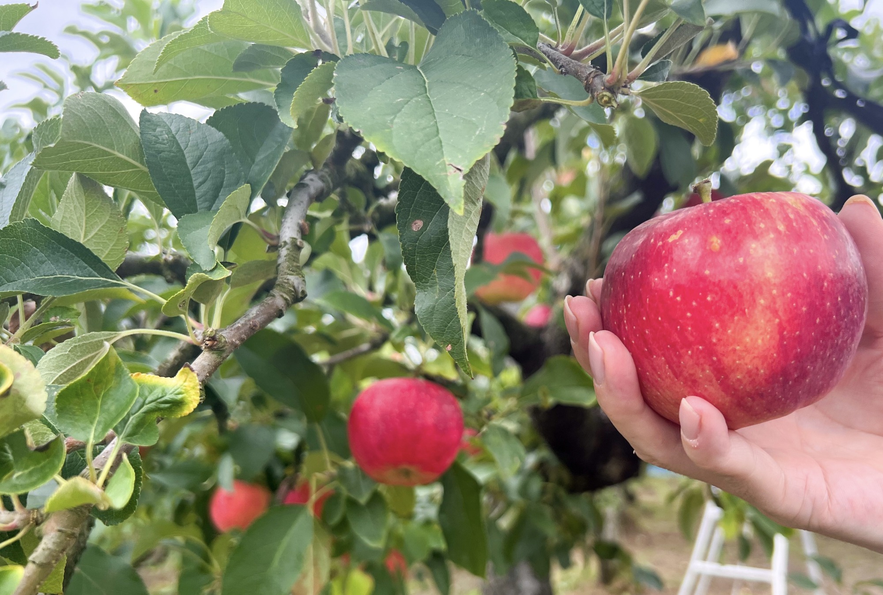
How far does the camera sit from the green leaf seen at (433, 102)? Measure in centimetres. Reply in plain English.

In camera coordinates, the green leaf seen at (433, 102) has a depth of 20.2 centimetres.

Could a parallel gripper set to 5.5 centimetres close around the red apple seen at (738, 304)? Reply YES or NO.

NO

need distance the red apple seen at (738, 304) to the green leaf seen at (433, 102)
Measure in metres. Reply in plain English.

The Euclidean distance from the red apple seen at (738, 304) to the green leaf seen at (433, 102) measures 0.138 metres.

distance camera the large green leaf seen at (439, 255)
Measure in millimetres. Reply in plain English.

Seen from the camera, the large green leaf seen at (439, 255) lies at a depth of 237 millimetres.

